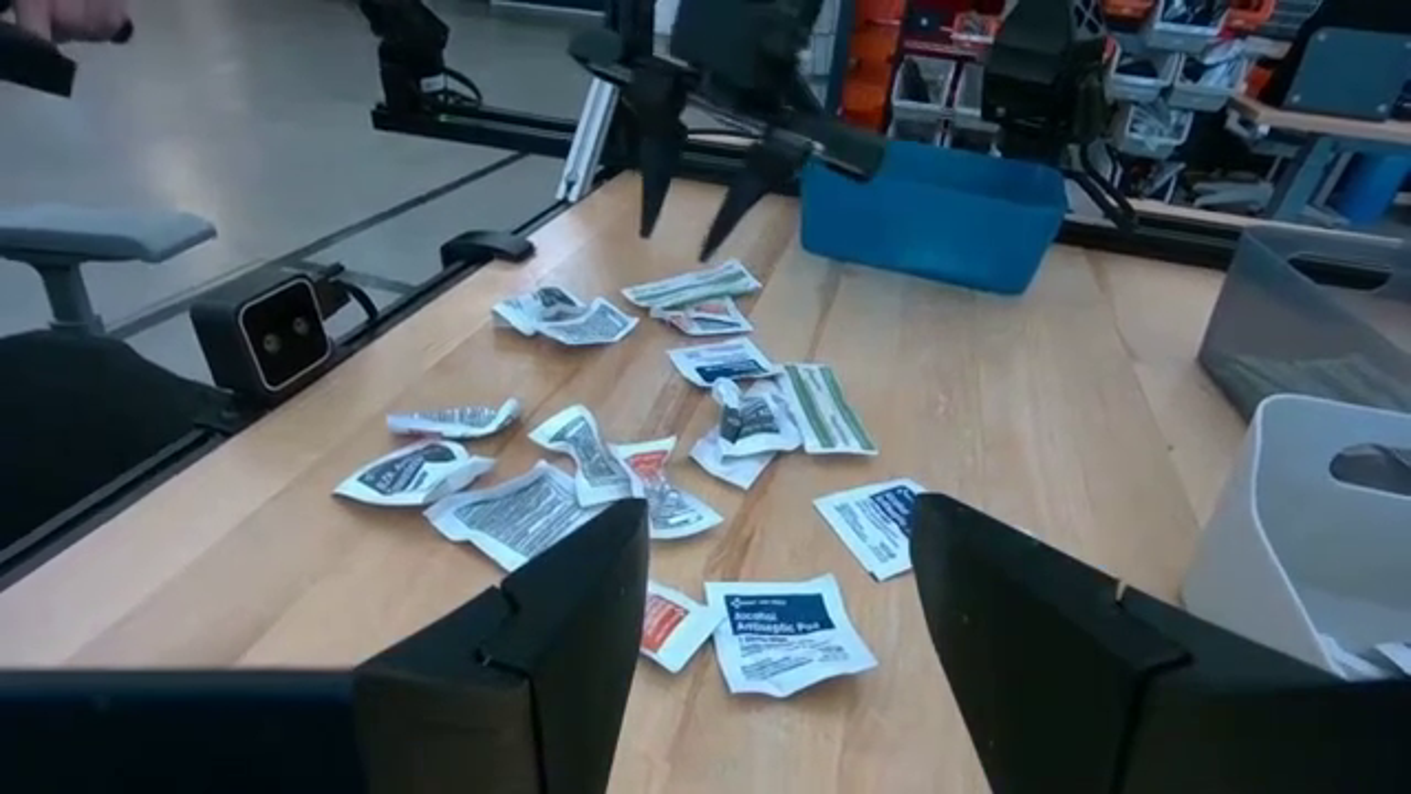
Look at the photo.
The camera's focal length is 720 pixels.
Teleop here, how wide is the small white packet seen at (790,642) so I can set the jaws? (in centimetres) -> 5.1 centimetres.
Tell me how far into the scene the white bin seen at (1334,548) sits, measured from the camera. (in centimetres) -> 27.1 centimetres.
